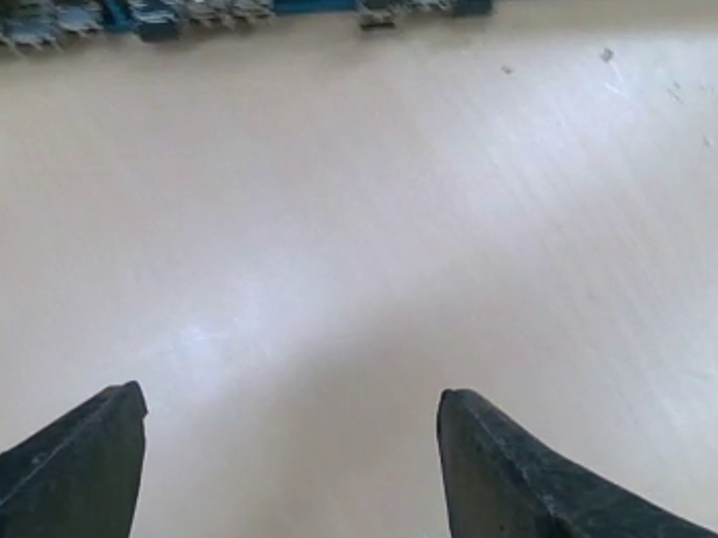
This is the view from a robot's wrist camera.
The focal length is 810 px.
In this picture, how far from the camera is the spot at pixel [605, 176]? Report lengths in centimeters. A rough figure will do. Return JSON. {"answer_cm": 26}
How far away does the spot at pixel [507, 15] sit from the point where this was shot? Report lengths in centimeters. A rough figure will do. Return JSON. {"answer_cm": 27}
What's the camera's distance to the spot at pixel [253, 17]? Report lengths in centimeters. A rough figure will do. Return JSON. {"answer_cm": 25}
